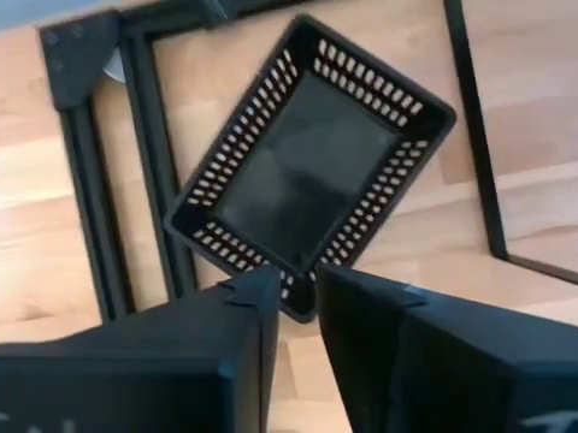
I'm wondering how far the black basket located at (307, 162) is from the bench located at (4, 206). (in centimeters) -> 25.4 cm.
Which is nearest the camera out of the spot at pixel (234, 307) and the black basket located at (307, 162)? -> The spot at pixel (234, 307).
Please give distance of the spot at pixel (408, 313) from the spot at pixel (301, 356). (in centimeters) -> 26.2 cm.
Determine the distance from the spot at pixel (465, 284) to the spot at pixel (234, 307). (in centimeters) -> 26.9 cm.
